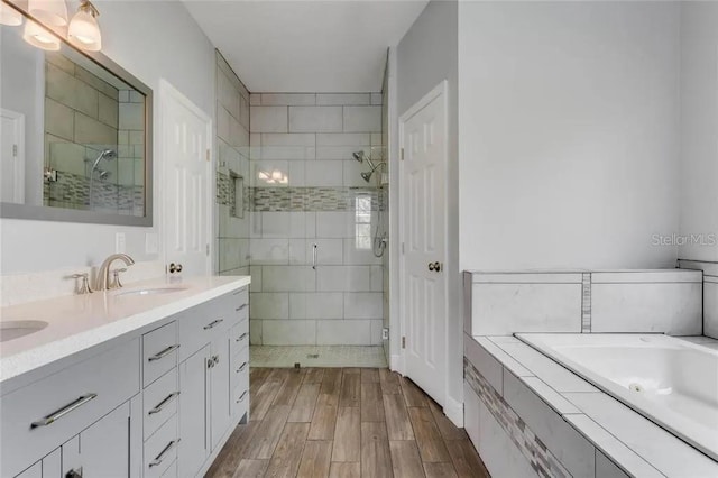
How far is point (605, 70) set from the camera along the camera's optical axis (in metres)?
2.15

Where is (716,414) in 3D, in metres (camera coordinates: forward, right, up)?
(1.51, 1.46, -0.72)

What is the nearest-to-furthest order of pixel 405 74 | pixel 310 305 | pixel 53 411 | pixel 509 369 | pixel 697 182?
pixel 53 411 < pixel 509 369 < pixel 697 182 < pixel 405 74 < pixel 310 305

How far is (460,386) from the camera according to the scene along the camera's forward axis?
84.2 inches

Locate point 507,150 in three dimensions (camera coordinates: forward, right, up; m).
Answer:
(2.12, 0.85, 0.50)

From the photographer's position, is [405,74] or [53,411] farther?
[405,74]

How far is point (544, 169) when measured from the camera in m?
2.13

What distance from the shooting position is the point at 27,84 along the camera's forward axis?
1.30 metres

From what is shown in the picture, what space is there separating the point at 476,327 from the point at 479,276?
10.6 inches

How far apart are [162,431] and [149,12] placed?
213cm

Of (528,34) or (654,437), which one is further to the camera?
(528,34)

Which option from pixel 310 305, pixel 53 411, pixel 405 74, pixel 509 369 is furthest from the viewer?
pixel 310 305

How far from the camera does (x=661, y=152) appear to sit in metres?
2.17

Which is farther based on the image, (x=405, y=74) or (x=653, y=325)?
(x=405, y=74)

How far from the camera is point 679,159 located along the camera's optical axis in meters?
2.18

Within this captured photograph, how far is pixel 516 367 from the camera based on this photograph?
4.80ft

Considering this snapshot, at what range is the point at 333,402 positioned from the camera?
2.47m

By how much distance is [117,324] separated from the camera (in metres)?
0.99

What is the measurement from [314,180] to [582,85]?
2271mm

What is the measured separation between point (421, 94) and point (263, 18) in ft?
4.11

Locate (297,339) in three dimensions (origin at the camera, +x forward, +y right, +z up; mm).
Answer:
(3576, -593, -973)

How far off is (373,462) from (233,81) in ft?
10.7

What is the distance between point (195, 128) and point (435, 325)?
2.15m
